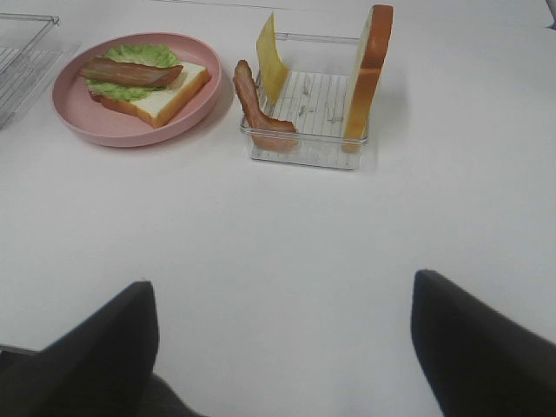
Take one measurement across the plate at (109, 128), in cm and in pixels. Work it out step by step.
Physical span: about 20.1 cm
Edges: (52, 89), (219, 89)
Apparent span = 219 - 52 = 167 px
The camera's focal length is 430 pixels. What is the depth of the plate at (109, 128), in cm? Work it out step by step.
Depth = focal length * physical span / apparent span = 430 * 20.1 / 167 = 51.8 cm
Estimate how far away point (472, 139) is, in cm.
49.5
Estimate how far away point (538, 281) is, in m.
0.381
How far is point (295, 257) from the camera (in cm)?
40.2
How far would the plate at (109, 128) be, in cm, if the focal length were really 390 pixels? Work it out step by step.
Depth = focal length * physical span / apparent span = 390 * 20.1 / 167 = 46.9 cm
